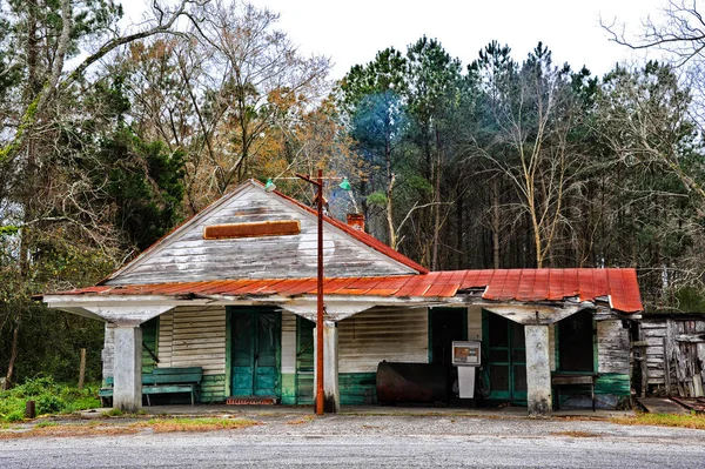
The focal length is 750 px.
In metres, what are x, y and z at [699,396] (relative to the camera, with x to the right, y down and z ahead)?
(7.70, 3.60, 16.73)

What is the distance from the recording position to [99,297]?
47.2ft

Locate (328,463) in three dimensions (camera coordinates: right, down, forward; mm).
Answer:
(-270, 2565, 8445)

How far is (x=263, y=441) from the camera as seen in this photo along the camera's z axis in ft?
33.5

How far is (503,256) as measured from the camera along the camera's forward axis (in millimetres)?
41094

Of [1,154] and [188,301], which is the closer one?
[188,301]

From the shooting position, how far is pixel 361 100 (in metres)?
36.5

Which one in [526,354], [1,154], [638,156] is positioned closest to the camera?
[526,354]

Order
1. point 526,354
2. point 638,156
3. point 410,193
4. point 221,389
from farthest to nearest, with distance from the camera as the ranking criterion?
point 410,193 > point 638,156 > point 221,389 > point 526,354

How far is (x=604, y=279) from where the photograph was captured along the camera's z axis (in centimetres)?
1538

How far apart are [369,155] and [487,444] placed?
2909cm

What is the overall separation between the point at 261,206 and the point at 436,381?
5511 mm

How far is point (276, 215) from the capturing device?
1677 centimetres

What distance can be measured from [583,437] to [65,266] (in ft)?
52.3

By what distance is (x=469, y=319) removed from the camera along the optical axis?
15.7 m

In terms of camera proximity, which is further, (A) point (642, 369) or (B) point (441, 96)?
(B) point (441, 96)

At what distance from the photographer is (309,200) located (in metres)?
35.9

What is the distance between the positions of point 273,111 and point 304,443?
24.3m

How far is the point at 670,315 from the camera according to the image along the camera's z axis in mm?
17188

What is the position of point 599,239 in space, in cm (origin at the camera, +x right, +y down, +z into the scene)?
(1183, 22, 3609)

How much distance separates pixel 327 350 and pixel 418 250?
2683cm

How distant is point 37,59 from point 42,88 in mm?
1764

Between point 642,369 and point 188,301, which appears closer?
point 188,301
